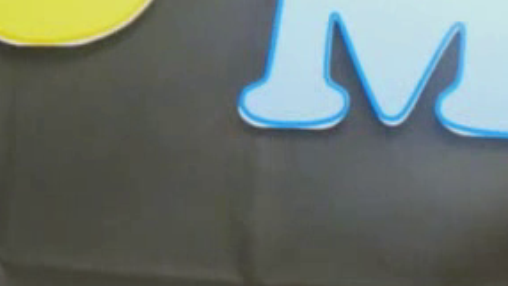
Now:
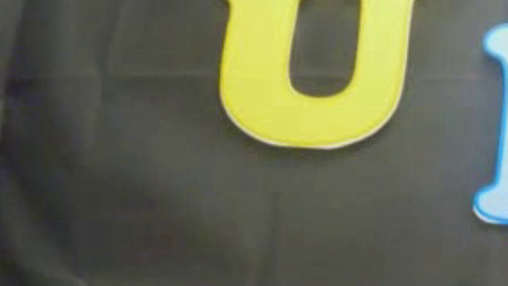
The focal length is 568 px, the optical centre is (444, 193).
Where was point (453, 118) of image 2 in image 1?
[224, 5]
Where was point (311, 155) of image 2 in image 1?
[56, 55]
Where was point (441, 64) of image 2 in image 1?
out of view
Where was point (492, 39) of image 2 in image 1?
out of view
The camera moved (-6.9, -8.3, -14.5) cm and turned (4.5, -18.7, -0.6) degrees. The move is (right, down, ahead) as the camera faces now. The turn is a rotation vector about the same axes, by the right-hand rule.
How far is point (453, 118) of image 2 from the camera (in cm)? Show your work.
In image 1: (224, 5)
Lens distortion: too large to triangulate
Estimated depth ≈ 83.0 cm
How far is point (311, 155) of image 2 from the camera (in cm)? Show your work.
In image 1: (56, 55)
Lens distortion: too large to triangulate
Estimated depth ≈ 83.8 cm
